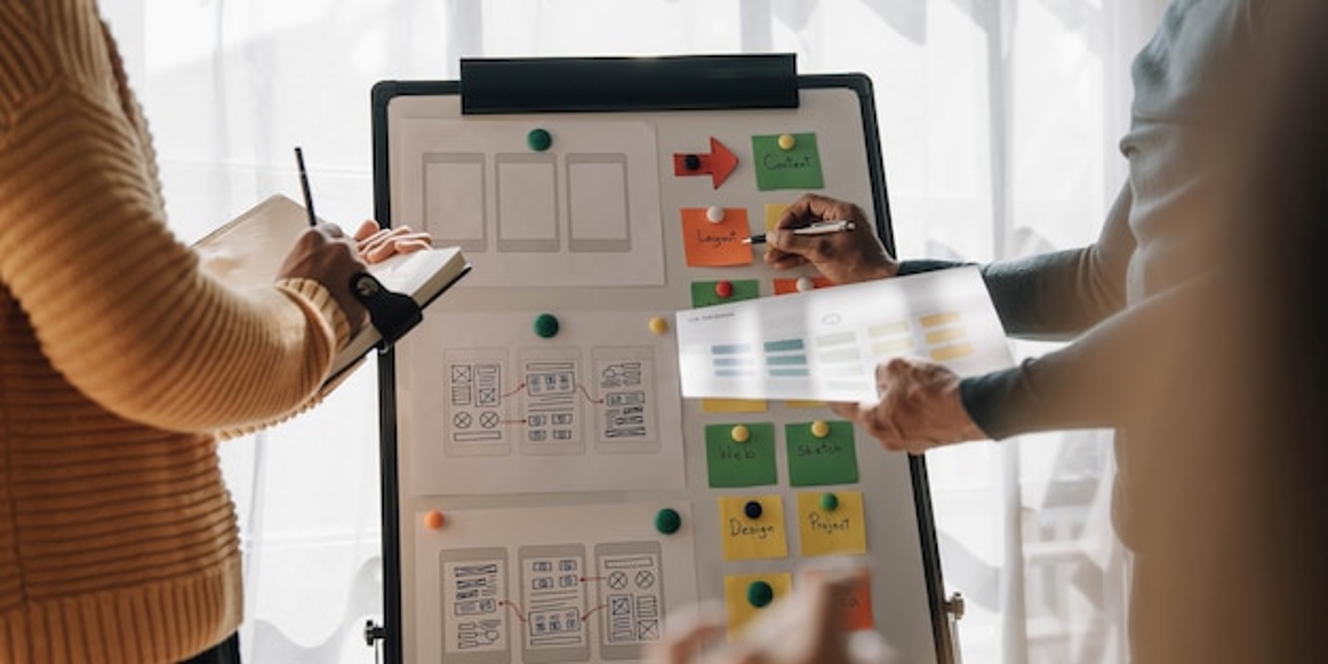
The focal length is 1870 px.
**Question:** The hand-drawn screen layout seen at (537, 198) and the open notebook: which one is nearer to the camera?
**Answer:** The open notebook.

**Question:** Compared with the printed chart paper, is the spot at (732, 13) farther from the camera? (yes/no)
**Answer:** Yes.

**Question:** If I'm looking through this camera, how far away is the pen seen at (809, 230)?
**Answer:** Roughly 1.88 meters.

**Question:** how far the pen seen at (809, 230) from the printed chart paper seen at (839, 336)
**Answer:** Roughly 0.21 meters.

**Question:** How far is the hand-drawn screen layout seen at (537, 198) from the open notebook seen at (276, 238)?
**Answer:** Roughly 0.35 meters.

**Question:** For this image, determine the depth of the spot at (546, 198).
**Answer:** Roughly 1.90 meters.

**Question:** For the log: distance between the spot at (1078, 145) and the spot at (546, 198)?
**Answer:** Roughly 0.82 meters.

